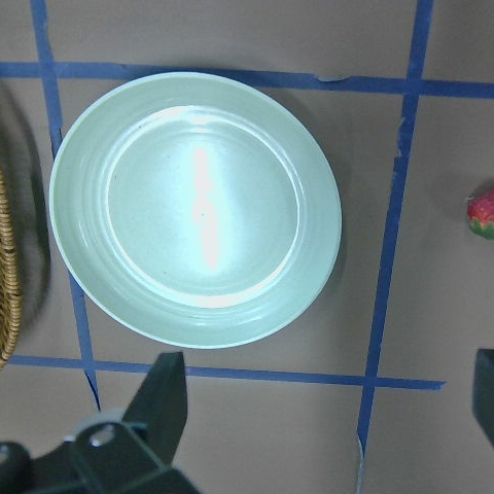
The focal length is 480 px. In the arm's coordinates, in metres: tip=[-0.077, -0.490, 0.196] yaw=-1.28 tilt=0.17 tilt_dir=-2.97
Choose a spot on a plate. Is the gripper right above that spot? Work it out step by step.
Plate: pixel (196, 206)
Going straight down, the gripper lands at: (321, 205)
Offset right in the image ≈ -0.089 m
Offset up in the image ≈ -0.003 m
Image right, in the arm's axes = (cos(yaw), sin(yaw)) = (cos(-1.28), sin(-1.28)) = (0.287, -0.958)
Image up, in the arm's axes = (-sin(yaw), cos(yaw)) = (0.958, 0.287)
Move = offset right * image right + offset up * image up = -0.089 * (0.287, -0.958) + (-0.003) * (0.958, 0.287) = (-0.028, 0.084) m
Target = tip + move = (-0.077, -0.490) + (-0.028, 0.084) = (-0.105, -0.406) m
Distance to move = sqrt((-0.028)^2 + 0.084^2) = 0.089 m
Lined up (within 0.02 m)? 0.089 >= 0.02, so no
